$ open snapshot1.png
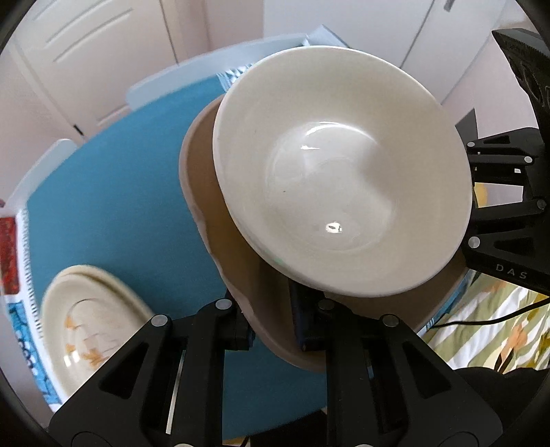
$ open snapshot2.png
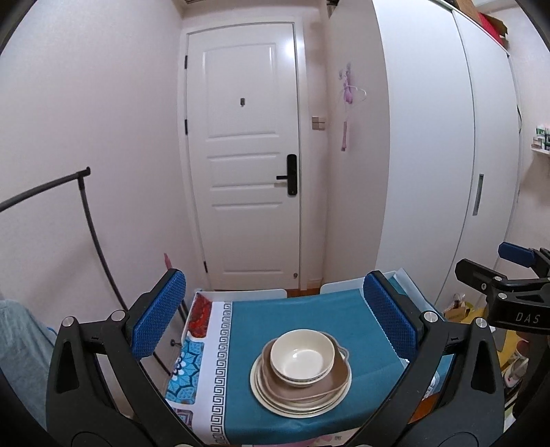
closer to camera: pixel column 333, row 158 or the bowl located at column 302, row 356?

Closer: the bowl located at column 302, row 356

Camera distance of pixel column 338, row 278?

112.5 cm or so.

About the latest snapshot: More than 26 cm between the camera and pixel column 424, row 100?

yes

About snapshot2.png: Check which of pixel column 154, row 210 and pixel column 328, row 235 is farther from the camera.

Pixel column 328, row 235 sits farther back.

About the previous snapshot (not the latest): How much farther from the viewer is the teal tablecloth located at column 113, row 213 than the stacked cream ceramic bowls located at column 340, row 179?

4.4 cm behind.

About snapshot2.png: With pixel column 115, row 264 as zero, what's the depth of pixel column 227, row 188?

The gap is 68.3 cm.

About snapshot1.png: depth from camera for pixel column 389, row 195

Its depth is about 11.5 cm.

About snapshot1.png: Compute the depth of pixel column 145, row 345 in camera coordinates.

5.5 cm or so.

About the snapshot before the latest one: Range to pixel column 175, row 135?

19.3 cm, roughly.

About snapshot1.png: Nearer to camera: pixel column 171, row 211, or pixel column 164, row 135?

Pixel column 171, row 211 is nearer.

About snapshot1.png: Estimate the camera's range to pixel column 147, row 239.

It's 15.8 cm away.

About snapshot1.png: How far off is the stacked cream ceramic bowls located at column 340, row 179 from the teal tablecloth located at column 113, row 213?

~20.2 cm

